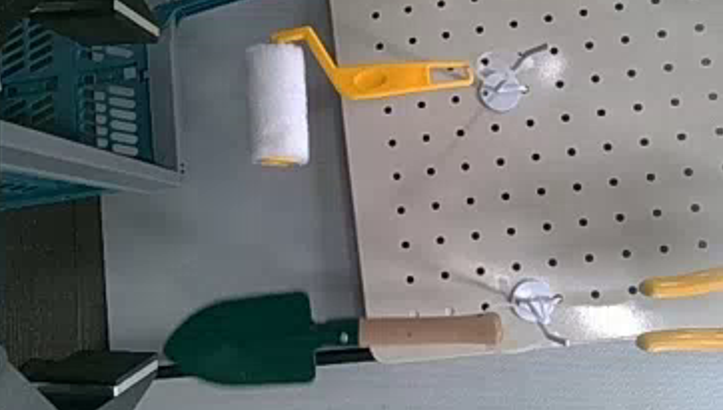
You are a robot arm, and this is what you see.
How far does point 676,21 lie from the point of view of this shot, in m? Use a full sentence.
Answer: Looking through the camera, point 676,21 is about 0.347 meters away.
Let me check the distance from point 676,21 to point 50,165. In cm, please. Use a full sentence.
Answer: The distance separating point 676,21 and point 50,165 is roughly 45.1 centimeters.
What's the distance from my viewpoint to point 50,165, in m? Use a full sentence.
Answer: The camera is separated from point 50,165 by 0.206 meters.
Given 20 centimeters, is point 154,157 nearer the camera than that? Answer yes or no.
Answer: No
